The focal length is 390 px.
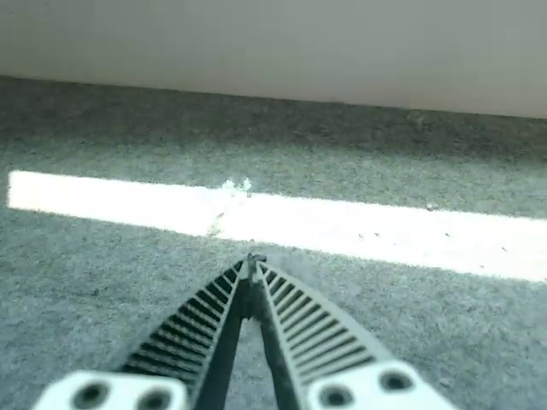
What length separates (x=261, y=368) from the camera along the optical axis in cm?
23.3

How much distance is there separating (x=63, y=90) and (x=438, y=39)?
17.10 inches

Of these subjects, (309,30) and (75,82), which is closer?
(309,30)

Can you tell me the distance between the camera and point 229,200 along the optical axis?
1.112ft

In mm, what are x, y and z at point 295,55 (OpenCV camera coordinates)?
(25, -169, 439)

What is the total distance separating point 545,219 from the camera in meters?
0.336

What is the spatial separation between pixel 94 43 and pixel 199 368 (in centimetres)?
47.4

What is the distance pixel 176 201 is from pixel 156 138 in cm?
10.1

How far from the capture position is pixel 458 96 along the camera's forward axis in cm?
45.3

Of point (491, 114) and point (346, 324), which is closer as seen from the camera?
point (346, 324)

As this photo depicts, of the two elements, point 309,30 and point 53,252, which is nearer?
point 53,252

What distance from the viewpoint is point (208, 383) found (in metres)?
0.083

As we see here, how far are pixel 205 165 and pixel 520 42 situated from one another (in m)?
0.352

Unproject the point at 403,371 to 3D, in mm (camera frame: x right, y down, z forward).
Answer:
(25, 32, 75)

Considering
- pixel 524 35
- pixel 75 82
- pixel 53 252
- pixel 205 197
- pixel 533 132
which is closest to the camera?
pixel 53 252

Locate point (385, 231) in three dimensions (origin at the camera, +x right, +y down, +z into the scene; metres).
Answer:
(0.093, 0.022, 0.320)

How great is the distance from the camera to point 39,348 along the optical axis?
0.237 m

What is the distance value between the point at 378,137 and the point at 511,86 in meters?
0.169

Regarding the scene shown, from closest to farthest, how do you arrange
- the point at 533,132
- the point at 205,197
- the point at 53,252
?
1. the point at 53,252
2. the point at 205,197
3. the point at 533,132

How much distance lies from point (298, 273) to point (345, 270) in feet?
0.117

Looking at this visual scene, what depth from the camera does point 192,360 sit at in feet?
0.280

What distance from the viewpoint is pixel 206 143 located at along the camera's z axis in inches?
15.79

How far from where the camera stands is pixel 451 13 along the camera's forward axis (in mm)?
392
